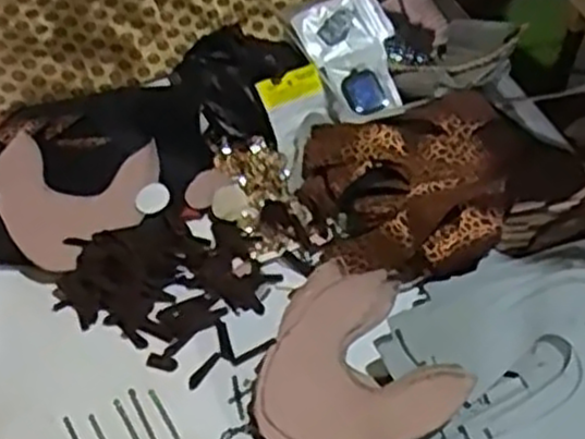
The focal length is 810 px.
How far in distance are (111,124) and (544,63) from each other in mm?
750

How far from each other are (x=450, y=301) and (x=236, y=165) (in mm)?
265

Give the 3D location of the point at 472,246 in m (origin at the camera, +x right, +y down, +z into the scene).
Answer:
(0.169, 0.026, 0.765)

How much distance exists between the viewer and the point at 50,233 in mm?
783

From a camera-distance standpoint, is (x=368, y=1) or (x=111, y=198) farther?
(x=368, y=1)

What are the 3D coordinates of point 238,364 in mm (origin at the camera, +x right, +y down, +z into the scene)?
(-50, 133, 737)

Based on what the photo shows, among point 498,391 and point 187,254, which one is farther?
point 187,254

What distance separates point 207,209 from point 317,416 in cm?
25.2

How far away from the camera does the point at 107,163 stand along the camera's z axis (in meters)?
0.858

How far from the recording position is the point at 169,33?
102.0cm

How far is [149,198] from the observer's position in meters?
0.828

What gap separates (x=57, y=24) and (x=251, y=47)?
0.246m

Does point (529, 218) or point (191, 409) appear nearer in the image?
point (191, 409)

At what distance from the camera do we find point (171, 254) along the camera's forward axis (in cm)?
79.2

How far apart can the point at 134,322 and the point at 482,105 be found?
40.7cm

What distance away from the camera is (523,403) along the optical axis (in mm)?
669

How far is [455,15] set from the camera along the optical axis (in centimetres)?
96.9

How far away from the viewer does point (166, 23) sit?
3.307 ft

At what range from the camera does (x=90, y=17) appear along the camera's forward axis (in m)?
0.960

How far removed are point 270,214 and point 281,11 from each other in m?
0.347

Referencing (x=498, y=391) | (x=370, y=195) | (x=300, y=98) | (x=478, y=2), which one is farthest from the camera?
(x=478, y=2)

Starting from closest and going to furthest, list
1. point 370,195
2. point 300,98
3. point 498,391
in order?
point 498,391, point 370,195, point 300,98

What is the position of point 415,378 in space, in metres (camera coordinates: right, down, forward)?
(0.107, 0.138, 0.702)
